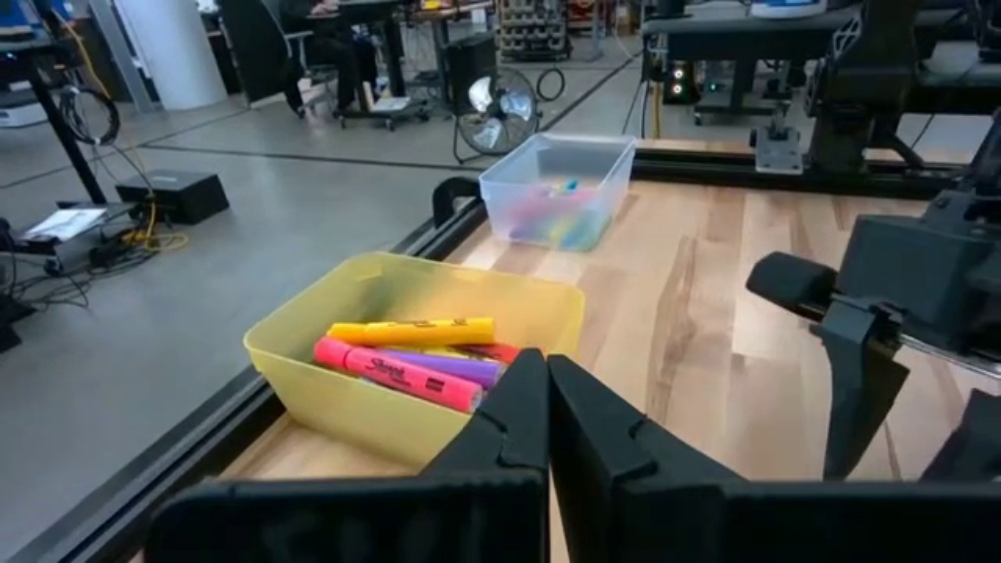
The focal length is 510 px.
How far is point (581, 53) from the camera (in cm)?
514.4
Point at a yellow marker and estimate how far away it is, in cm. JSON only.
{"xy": [457, 330], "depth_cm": 34.6}
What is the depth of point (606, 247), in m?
0.505
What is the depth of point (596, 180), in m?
0.625
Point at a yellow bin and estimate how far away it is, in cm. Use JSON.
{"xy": [383, 286], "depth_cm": 40.0}
